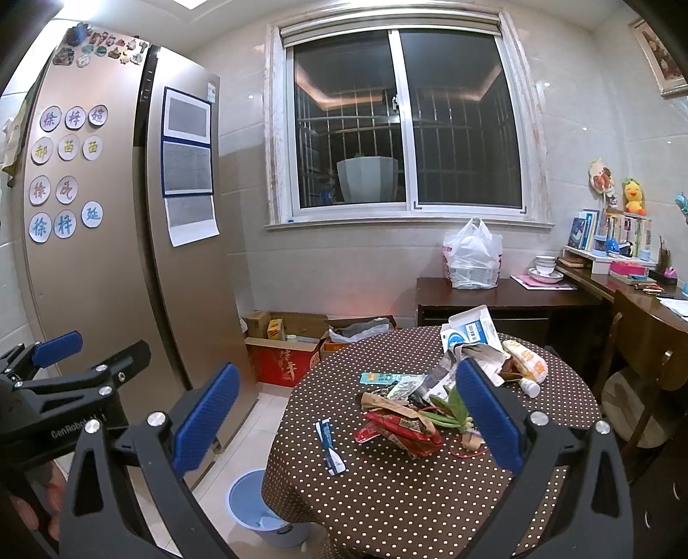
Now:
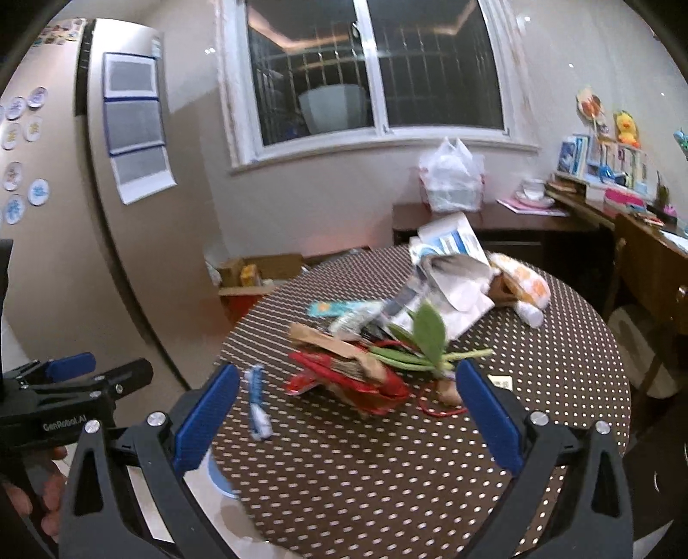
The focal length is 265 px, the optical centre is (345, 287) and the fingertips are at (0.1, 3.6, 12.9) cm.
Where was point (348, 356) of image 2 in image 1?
[412, 417]
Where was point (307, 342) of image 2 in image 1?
[379, 406]
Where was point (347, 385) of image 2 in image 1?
[408, 436]
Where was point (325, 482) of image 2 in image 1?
[386, 501]
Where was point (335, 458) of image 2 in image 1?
[392, 485]
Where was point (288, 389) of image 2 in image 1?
[353, 439]
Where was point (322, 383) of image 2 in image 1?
[382, 435]
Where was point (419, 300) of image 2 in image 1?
[450, 377]
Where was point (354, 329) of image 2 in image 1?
[404, 397]
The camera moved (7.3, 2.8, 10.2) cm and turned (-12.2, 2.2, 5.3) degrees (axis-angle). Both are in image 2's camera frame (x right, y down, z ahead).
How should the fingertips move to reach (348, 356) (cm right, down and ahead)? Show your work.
Same point in image 1: (412, 417)
Lens distortion: too large to triangulate
Depth by eye ≈ 19.7 cm
Right of the camera ≈ 0.3 cm
Down from the camera ≈ 5.3 cm
From the fingertips = (right, down, depth) - fingertips = (0.3, 5.3, 19.7) - (0.1, 3.6, 12.9) = (0.2, 1.7, 6.8) cm
Between the fingers? no
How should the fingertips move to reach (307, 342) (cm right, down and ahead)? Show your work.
Same point in image 1: (379, 406)
Lens distortion: too large to triangulate
Depth by eye ≈ 22.7 cm
Right of the camera ≈ -3.3 cm
Down from the camera ≈ 4.9 cm
From the fingertips = (right, down, depth) - fingertips = (-3.3, 4.9, 22.7) - (0.1, 3.6, 12.9) = (-3.4, 1.3, 9.8) cm
Between the fingers? no
